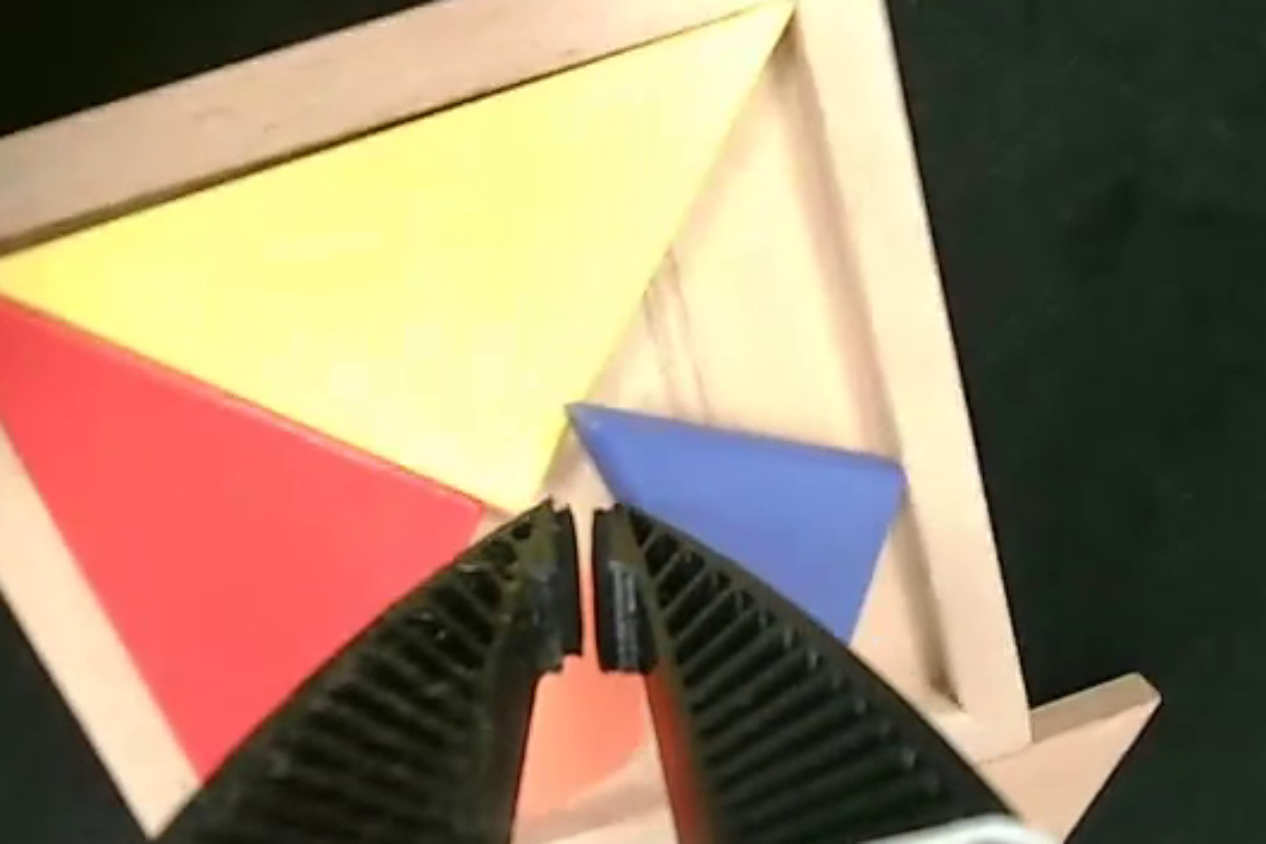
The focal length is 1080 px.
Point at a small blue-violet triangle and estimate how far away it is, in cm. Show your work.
Position in the image: (766, 516)
Edge pixels: (580, 443), (880, 555)
Size in pixels = √((880 - 580)² + (555 - 443)²) = 320 px
True size ≈ 4.4 cm
Depth = focal length × true size / size in pixels = 1080 × 4.4 / 320 = 14.8 cm
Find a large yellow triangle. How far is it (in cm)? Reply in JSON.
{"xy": [399, 265], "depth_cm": 13.1}
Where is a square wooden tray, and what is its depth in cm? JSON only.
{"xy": [399, 75], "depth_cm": 12.5}
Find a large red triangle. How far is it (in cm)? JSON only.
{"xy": [184, 528], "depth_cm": 13.8}
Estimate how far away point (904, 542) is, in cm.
15.7
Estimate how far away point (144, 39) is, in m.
0.127
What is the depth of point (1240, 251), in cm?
15.2
